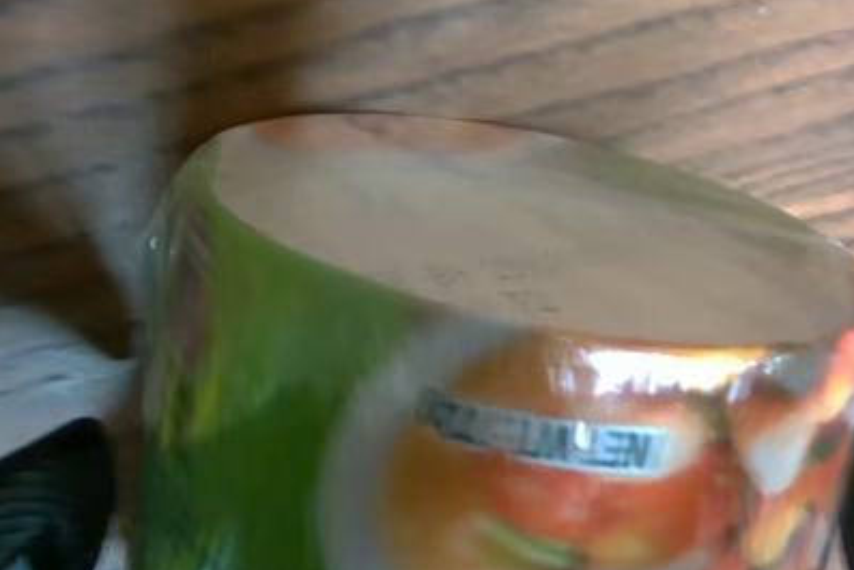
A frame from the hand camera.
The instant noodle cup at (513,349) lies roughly 4.2 cm from the fingertips.
